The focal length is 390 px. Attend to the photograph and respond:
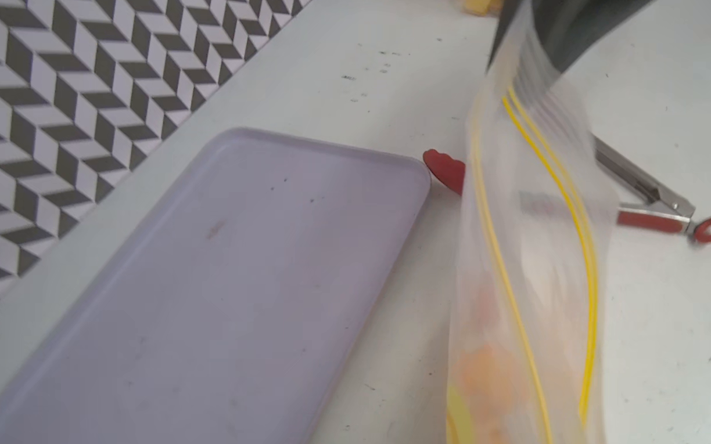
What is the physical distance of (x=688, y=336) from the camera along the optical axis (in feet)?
0.67

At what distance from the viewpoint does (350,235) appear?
35.4 centimetres

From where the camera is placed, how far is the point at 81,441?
337 millimetres

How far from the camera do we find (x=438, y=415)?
24.2cm

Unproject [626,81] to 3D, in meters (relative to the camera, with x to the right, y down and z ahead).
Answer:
(0.256, -0.128, 0.339)

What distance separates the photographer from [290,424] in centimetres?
27.9

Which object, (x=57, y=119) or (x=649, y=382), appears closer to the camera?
(x=649, y=382)

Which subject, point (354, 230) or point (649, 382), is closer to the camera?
point (649, 382)

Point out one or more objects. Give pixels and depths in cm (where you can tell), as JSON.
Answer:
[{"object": "cookies", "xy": [485, 383]}, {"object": "smooth lilac tray", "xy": [177, 335], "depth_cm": 36.1}]

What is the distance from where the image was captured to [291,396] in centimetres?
29.1

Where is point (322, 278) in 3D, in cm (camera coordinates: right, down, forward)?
(-2.4, 4.6, 33.9)

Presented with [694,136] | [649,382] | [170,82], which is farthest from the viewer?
[170,82]

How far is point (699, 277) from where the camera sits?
0.22 meters

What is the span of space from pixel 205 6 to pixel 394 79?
271mm

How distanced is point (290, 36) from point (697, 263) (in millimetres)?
539

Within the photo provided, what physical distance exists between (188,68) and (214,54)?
0.127ft

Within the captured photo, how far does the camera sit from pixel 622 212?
256 mm

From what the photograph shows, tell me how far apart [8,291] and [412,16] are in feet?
1.68
